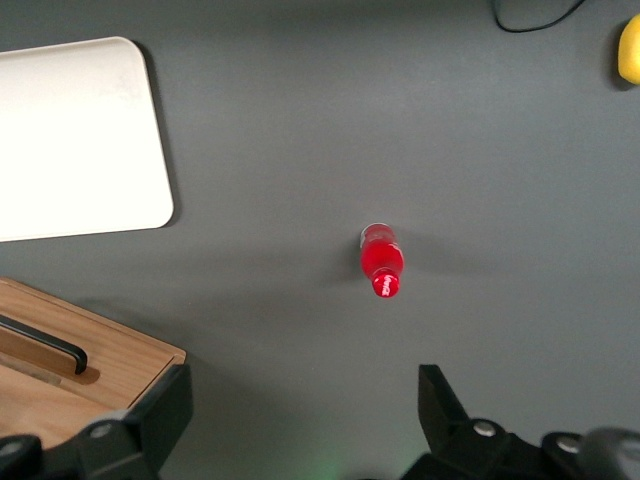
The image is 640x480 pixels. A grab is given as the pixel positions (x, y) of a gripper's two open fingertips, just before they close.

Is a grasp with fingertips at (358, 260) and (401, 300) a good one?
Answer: Yes

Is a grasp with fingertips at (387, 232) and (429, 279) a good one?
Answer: No

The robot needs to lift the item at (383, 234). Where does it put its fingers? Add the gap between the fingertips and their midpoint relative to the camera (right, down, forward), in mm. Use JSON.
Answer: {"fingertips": [[353, 269], [415, 268]], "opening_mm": 67, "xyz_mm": [66, 32, 424]}

